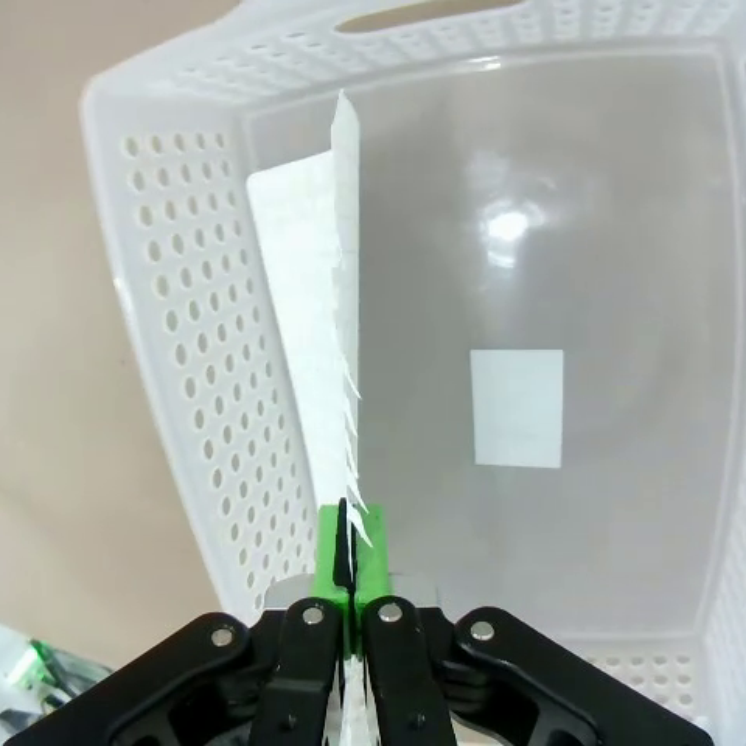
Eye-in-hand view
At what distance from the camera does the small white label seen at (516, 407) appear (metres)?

0.215 metres

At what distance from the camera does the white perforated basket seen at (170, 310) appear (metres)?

0.179 metres

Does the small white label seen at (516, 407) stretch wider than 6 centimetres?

nope

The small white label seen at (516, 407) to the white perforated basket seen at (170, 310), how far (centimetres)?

13.3 centimetres

